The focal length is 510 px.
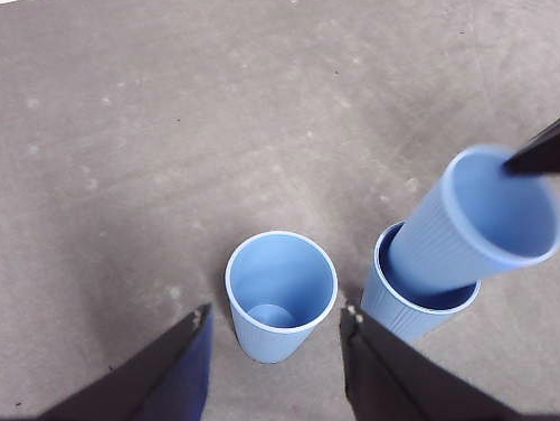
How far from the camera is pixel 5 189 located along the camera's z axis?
0.518m

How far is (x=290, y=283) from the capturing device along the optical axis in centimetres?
44.4

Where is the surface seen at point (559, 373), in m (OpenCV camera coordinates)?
(0.259, 0.151, 0.472)

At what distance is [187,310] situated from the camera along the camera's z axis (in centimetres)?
46.5

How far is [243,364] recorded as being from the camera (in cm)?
44.3

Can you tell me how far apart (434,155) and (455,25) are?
278 millimetres

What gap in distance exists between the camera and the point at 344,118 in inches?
25.04

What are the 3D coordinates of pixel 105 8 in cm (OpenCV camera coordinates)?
(-24.1, -27.9, 70.7)

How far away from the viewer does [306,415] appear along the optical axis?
1.390ft

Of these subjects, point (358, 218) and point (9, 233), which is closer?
point (9, 233)

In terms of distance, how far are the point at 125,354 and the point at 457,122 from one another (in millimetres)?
484

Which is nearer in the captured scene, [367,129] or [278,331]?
[278,331]

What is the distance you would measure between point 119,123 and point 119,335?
25.8cm

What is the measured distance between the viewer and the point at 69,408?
0.081 m

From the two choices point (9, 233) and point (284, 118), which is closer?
point (9, 233)

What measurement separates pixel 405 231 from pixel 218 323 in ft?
0.624

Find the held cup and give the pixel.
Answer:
(482, 227)

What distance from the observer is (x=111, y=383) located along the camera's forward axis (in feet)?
0.292
